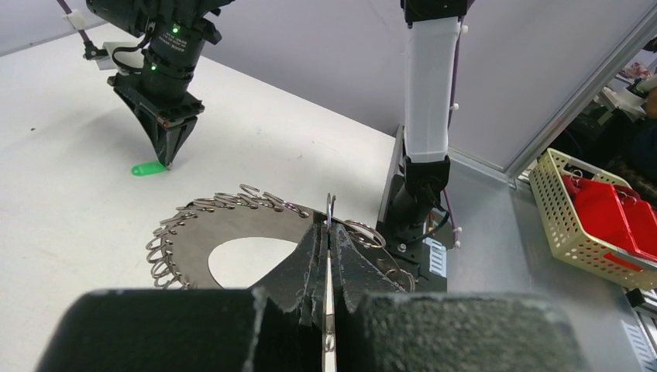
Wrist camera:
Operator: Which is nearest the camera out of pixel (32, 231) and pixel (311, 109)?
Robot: Pixel (32, 231).
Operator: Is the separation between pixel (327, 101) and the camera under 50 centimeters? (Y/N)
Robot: N.
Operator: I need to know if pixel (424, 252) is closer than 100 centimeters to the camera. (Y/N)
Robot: Y.
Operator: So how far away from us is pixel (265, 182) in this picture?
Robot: 54.6 centimeters.
